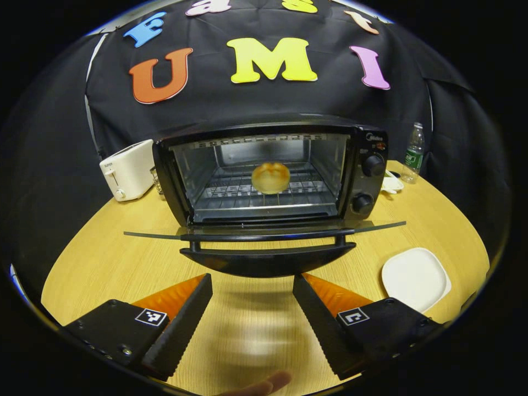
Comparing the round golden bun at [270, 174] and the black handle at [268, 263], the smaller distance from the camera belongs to the black handle.
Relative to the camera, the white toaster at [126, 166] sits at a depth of 362 millimetres.
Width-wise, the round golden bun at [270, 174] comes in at 64 millimetres.
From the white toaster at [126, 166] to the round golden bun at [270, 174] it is 374 millimetres.
